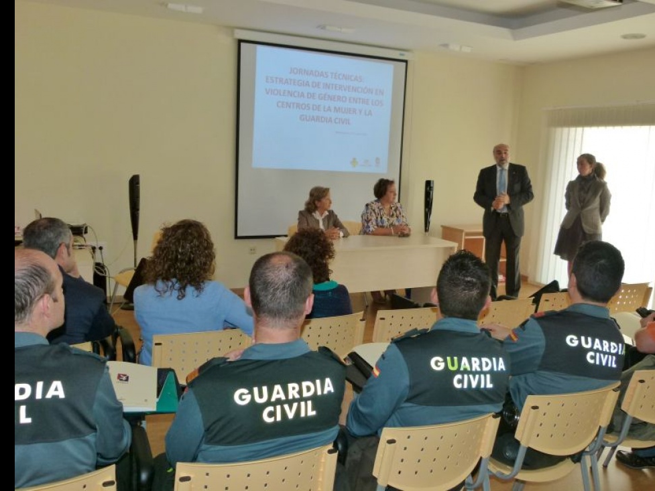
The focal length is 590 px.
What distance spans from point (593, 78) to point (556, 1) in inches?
70.6

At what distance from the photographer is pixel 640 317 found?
3.22m

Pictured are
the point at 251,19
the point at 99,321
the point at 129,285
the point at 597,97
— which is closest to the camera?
the point at 99,321

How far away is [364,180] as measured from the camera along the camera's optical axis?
7276 millimetres

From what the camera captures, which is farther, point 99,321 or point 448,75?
point 448,75

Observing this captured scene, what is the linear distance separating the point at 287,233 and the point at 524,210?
3.44 meters

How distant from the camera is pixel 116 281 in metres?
5.43

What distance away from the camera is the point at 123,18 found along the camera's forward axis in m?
5.88

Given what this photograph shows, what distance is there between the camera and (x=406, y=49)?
23.6 feet

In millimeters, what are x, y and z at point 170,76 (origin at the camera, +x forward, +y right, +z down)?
(6169, -1639, -1773)

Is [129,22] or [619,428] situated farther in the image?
[129,22]

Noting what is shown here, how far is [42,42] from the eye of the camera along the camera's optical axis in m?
5.61

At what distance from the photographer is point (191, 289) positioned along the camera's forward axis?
2712 mm

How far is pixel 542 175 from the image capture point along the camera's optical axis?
7.70m

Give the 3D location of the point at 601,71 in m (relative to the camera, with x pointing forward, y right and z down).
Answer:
(6.92, 3.28, -2.08)

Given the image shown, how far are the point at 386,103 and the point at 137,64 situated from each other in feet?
9.56

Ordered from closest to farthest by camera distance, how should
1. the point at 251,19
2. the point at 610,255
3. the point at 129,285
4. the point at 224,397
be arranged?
the point at 224,397 → the point at 610,255 → the point at 129,285 → the point at 251,19

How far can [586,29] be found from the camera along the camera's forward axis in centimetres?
563

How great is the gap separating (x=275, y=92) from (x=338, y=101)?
0.77 meters

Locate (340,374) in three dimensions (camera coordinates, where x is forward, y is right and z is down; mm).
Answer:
(1709, 37, 377)

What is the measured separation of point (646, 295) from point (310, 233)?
2.51 meters

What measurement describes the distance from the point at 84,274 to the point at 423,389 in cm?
391

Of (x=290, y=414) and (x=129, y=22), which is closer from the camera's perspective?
(x=290, y=414)
